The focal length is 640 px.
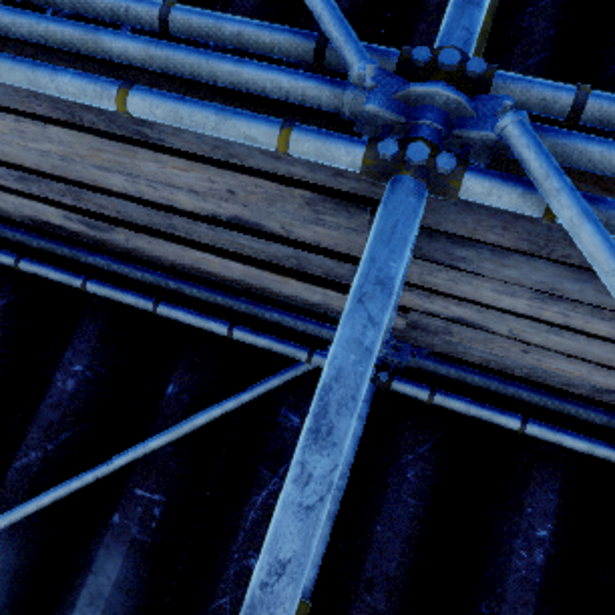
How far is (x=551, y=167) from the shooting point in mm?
1123

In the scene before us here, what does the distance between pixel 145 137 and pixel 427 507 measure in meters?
1.77

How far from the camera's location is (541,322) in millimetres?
2008

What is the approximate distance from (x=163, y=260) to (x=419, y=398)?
1.19 metres

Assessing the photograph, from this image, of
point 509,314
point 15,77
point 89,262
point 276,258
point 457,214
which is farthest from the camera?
point 89,262

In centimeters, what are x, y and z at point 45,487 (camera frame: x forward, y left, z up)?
(265, 112, -76)

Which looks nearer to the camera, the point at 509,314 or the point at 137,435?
the point at 509,314

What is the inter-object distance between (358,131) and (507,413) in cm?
155

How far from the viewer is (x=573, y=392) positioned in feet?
8.80

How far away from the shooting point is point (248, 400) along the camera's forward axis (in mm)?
2651

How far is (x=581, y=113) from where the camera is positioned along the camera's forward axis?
1232mm

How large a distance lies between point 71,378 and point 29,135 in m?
1.18

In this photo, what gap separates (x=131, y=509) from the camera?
2563 mm

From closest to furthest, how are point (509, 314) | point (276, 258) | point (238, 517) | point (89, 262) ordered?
1. point (509, 314)
2. point (276, 258)
3. point (238, 517)
4. point (89, 262)

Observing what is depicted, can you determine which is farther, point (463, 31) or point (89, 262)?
point (89, 262)

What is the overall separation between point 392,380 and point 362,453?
0.38 meters

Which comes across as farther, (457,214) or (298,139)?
(457,214)

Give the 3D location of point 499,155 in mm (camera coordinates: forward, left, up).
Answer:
(1338, -384, 309)

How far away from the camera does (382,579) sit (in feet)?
8.05

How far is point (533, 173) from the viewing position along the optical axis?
1141 millimetres

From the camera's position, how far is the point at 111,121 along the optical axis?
1749 millimetres

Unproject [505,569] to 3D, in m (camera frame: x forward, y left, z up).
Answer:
(2.47, -0.73, -0.98)

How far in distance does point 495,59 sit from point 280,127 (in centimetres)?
256
